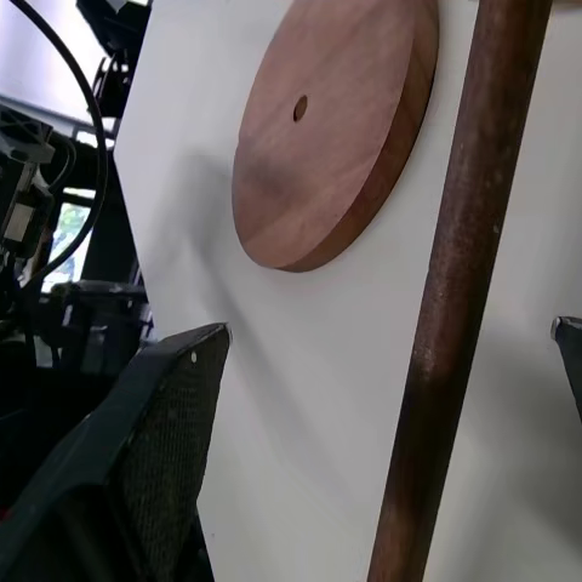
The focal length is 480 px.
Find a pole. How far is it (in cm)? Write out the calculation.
Location: (455, 292)
Edges: (425, 283), (487, 297)
Size in pixels = √((487 - 425)² + (297 - 283)²) = 64 px
True size ≈ 1.0 cm
Distance = focal length × true size / size in pixels = 480 × 1.0 / 64 = 7.5 cm
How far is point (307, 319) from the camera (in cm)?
18.2
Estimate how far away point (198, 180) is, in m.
0.313
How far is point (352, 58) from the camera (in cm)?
17.4
